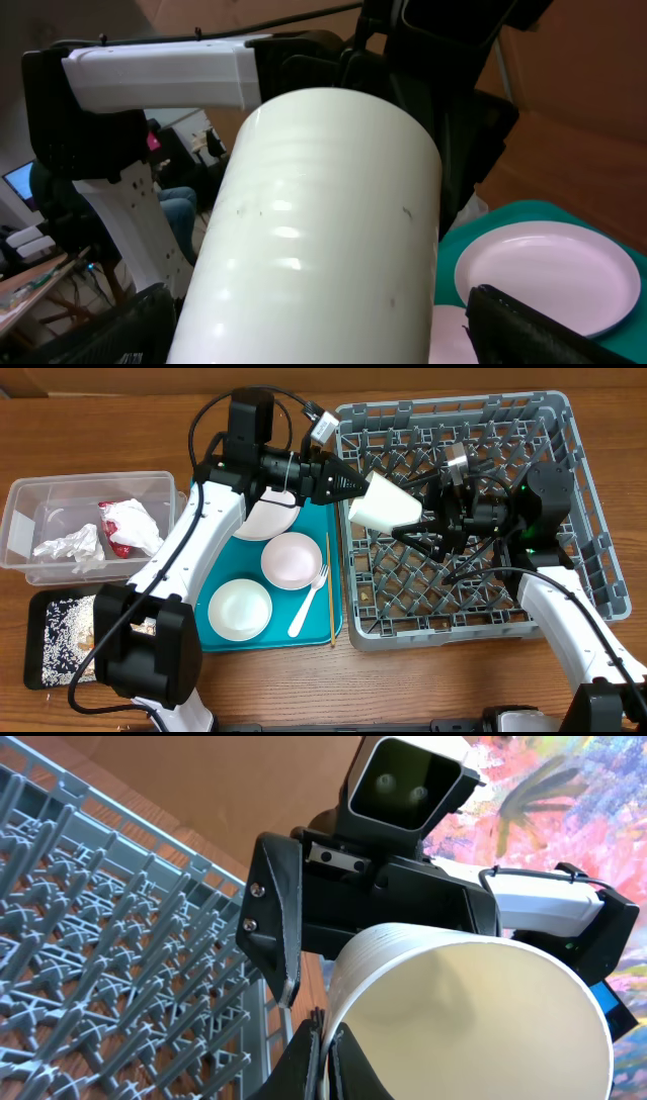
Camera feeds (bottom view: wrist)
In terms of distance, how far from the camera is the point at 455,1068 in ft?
0.387

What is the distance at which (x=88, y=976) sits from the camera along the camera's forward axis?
0.313 metres

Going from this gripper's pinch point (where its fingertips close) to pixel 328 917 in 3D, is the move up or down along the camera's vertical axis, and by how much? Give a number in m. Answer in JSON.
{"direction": "up", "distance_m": 0.035}

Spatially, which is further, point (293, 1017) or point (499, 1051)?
point (293, 1017)

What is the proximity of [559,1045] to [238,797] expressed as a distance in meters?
0.771

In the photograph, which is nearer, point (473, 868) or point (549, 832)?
point (473, 868)

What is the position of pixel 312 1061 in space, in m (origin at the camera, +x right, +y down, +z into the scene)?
(-0.002, 0.031, 0.071)

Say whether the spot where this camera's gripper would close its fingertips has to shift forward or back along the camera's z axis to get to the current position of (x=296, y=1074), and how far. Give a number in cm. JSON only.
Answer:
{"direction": "back", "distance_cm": 3.3}

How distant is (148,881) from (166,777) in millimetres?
326

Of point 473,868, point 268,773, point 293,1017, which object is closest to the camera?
point 473,868

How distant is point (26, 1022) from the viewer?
10.96 inches

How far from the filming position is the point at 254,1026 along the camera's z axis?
43.3 centimetres

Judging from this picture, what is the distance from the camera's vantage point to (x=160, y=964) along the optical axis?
14.95 inches

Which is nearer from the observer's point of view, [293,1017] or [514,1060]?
[514,1060]

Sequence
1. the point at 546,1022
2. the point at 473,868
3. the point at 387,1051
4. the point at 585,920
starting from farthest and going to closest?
the point at 585,920
the point at 473,868
the point at 387,1051
the point at 546,1022

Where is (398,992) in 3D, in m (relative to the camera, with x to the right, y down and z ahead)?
(0.029, 0.029, 0.128)

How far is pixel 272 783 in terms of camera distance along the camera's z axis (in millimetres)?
745

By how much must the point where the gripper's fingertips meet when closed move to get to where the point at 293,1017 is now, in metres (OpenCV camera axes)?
(-0.050, 0.132, 0.455)

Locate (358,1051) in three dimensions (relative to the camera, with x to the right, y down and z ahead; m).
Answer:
(0.008, 0.029, 0.073)

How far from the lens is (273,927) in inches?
5.16

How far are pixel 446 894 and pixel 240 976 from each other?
1.338 feet

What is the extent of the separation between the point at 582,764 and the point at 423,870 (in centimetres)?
99.6

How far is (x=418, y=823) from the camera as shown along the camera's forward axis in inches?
6.73

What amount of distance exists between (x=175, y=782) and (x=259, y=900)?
0.708 m

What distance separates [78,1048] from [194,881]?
0.970ft

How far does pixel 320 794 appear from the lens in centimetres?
77.7

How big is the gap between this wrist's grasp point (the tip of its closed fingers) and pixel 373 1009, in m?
0.041
